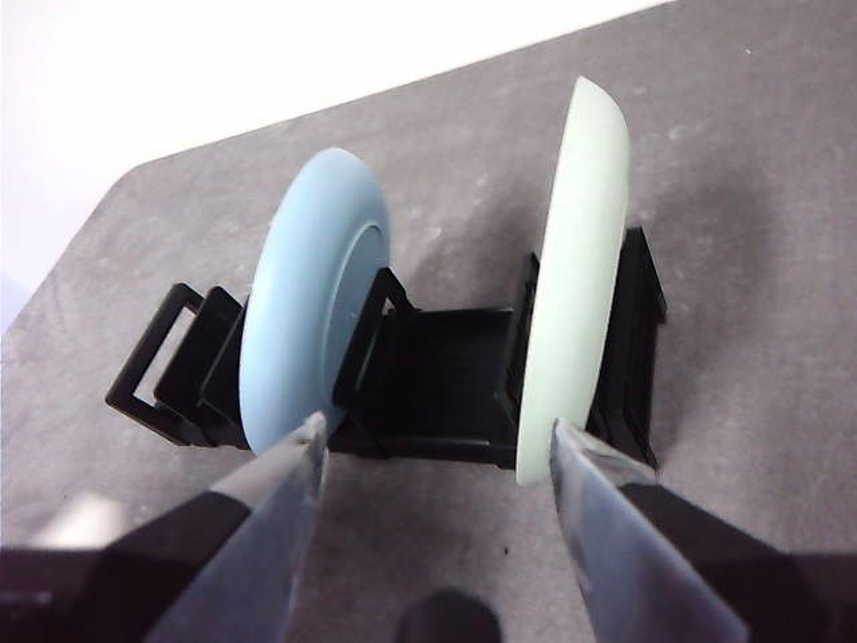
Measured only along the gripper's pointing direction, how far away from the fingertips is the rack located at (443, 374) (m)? 0.276
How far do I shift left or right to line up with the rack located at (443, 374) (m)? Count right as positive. +0.004
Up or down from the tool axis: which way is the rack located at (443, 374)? down
